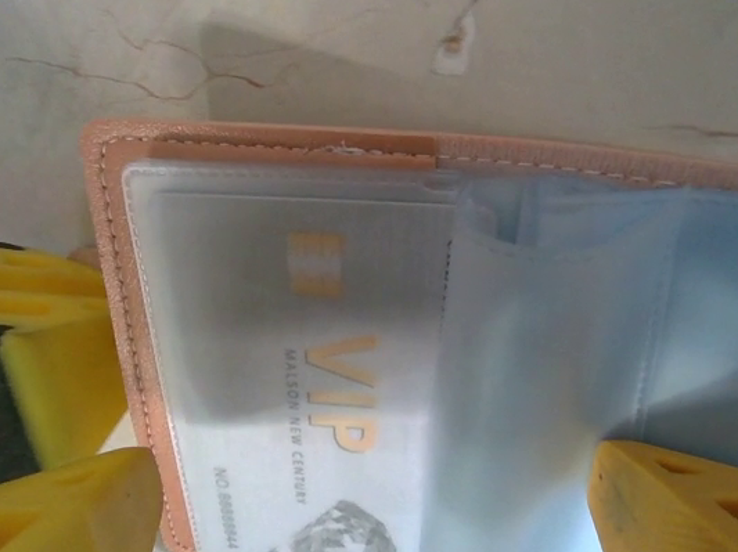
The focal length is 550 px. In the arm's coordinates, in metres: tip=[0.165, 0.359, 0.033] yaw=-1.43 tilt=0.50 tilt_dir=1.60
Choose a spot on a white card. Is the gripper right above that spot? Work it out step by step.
White card: at (331, 394)
Spot straight below the gripper: (384, 460)
Gap right in the image ≈ -0.008 m
Gap up in the image ≈ 0.013 m
Image right, in the arm's axes = (cos(yaw), sin(yaw)) = (cos(-1.43), sin(-1.43)) = (0.140, -0.990)
Image up, in the arm's axes = (-sin(yaw), cos(yaw)) = (0.990, 0.140)
Move = gap right × image right + gap up × image up = -0.008 × (0.140, -0.990) + 0.013 × (0.990, 0.140) = (0.012, 0.010) m
New position = tip + move = (0.165, 0.359) + (0.012, 0.010) = (0.177, 0.369) m
Length of the move = √(0.012² + 0.010²) = 0.016 m
Lined up (within 0.02 m)? 0.016 < 0.02, so yes
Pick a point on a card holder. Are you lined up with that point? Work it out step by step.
Card holder: at (276, 144)
Spot straight below the gripper: (384, 460)
Gap right in the image ≈ -0.015 m
Gap up in the image ≈ 0.055 m
Image right, in the arm's axes = (cos(yaw), sin(yaw)) = (cos(-1.43), sin(-1.43)) = (0.140, -0.990)
Image up, in the arm's axes = (-sin(yaw), cos(yaw)) = (0.990, 0.140)
Move = gap right × image right + gap up × image up = -0.015 × (0.140, -0.990) + 0.055 × (0.990, 0.140) = (0.052, 0.023) m
New position = tip + move = (0.165, 0.359) + (0.052, 0.023) = (0.217, 0.382) m
Length of the move = √(0.052² + 0.023²) = 0.057 m
Lined up (within 0.02 m)? 0.057 ≥ 0.02, so no
